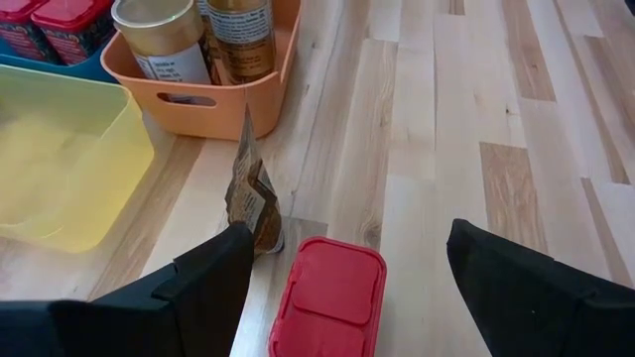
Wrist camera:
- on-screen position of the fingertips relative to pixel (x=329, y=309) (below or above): above
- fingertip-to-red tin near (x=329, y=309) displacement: left: 0.6 cm, down: 5.5 cm and forward: 2.7 cm
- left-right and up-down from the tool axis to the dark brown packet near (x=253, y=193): left: 5.4 cm and down: 2.4 cm
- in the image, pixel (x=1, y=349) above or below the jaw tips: below
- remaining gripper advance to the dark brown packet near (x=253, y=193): 9.9 cm
